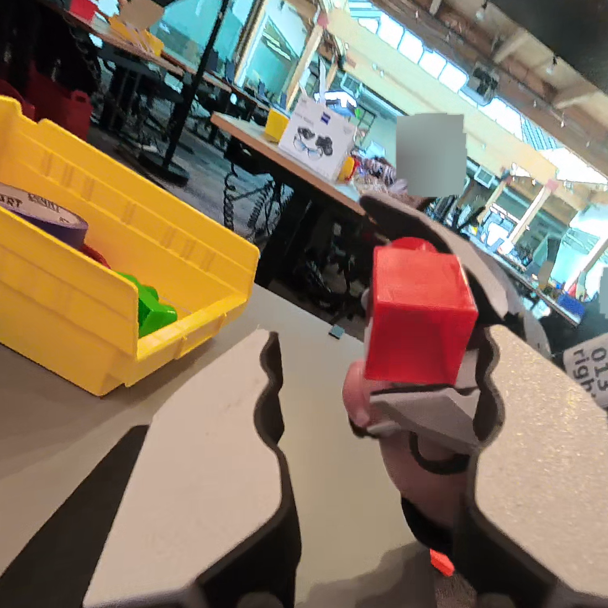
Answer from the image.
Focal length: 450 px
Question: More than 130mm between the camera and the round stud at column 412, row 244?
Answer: yes

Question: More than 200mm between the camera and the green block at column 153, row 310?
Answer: yes

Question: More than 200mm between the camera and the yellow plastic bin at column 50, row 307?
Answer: yes

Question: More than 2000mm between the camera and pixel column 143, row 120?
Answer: yes

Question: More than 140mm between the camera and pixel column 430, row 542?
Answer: yes

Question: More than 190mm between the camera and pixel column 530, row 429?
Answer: no

